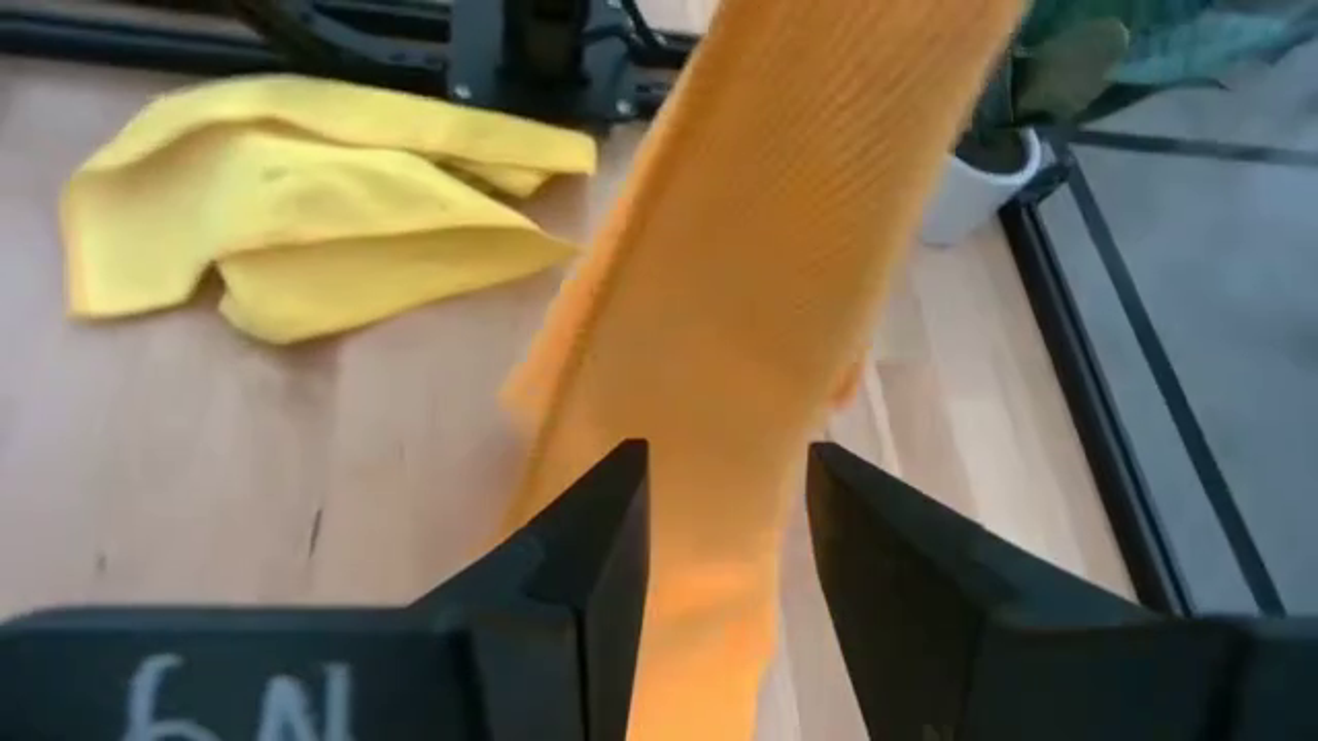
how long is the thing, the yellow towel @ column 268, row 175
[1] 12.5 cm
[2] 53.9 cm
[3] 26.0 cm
[3]
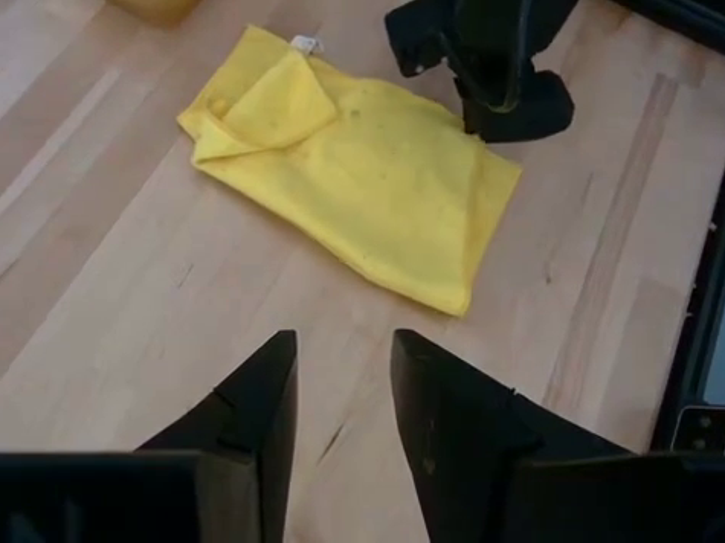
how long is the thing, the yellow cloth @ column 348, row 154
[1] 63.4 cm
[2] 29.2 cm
[2]
